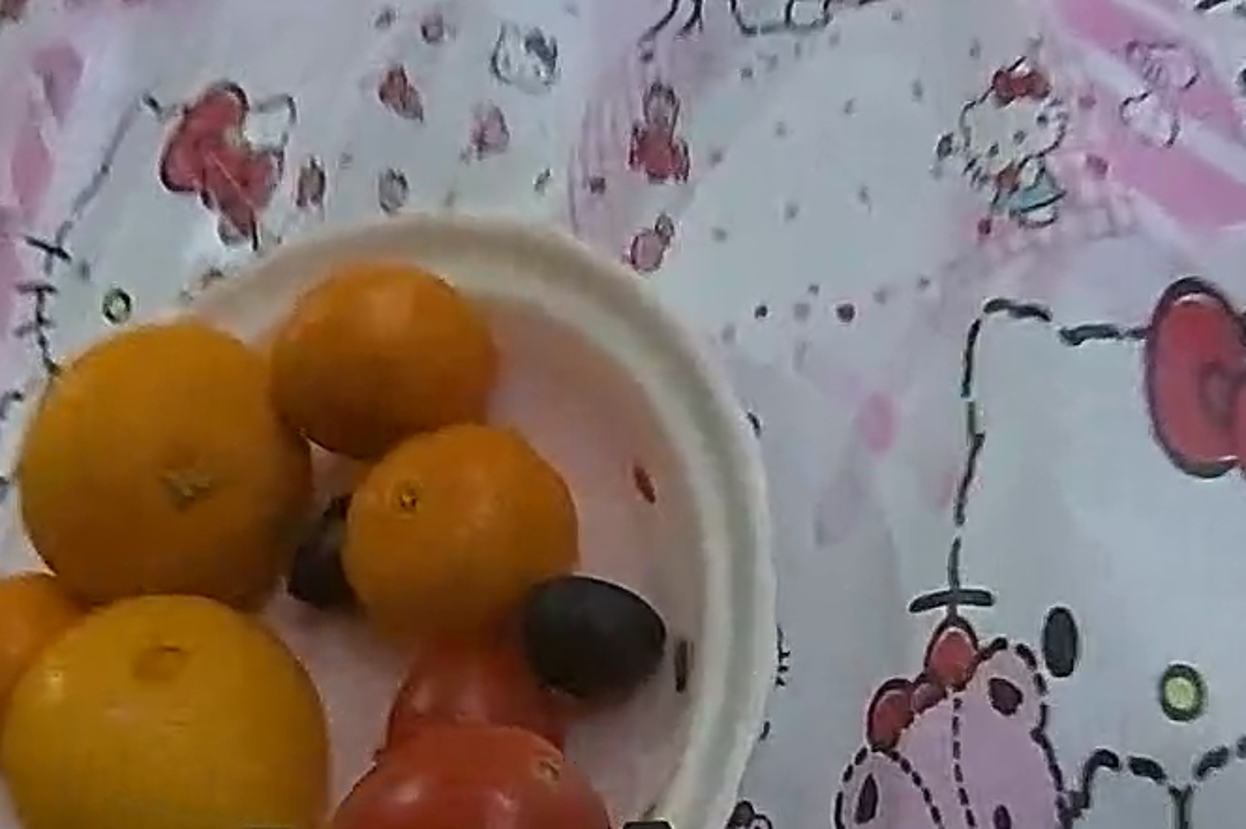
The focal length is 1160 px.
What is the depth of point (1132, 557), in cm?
14.9
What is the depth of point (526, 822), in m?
0.114
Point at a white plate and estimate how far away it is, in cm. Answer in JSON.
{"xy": [738, 526], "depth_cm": 17.8}
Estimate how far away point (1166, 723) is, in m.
0.139
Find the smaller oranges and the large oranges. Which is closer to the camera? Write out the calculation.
Smaller oranges: pixel (458, 526), depth: about 19.8 cm
Large oranges: pixel (164, 486), depth: about 21.9 cm
Compare the depths: 19.8 < 21.9
Answer: smaller oranges
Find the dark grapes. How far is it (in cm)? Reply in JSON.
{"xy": [593, 638], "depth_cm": 18.8}
